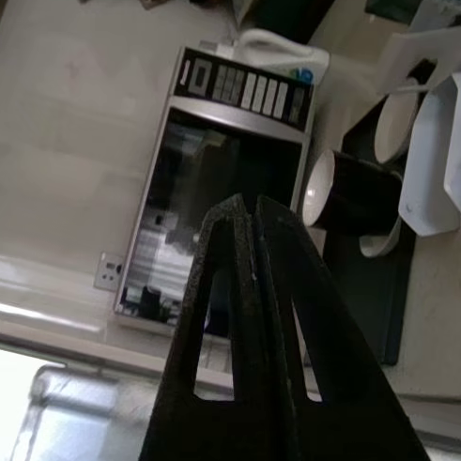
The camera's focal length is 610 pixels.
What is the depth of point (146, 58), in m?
1.503
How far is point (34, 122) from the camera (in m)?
1.417
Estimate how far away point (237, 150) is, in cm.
108.1
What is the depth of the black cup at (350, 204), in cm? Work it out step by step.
Real size: about 9.0 cm
Endpoints: (343, 234), (362, 160)
Size in pixels = sqrt((362 - 343)^2 + (234 - 160)^2) = 76 px
Distance = focal length * real size / size in pixels = 610 * 9.0 / 76 = 72.2 cm
